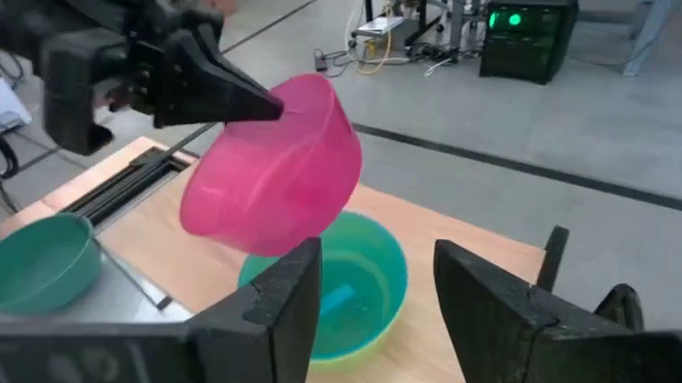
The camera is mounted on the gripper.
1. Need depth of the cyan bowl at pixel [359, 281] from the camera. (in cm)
Estimated at 28.8 cm.
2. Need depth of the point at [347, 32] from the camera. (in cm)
Estimated at 335.7 cm.
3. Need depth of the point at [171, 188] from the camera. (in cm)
Estimated at 42.7 cm.
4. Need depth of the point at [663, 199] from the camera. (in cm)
Estimated at 153.1 cm.
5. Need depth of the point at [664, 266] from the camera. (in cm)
Estimated at 131.1 cm.
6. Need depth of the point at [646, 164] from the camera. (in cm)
Estimated at 169.4 cm.
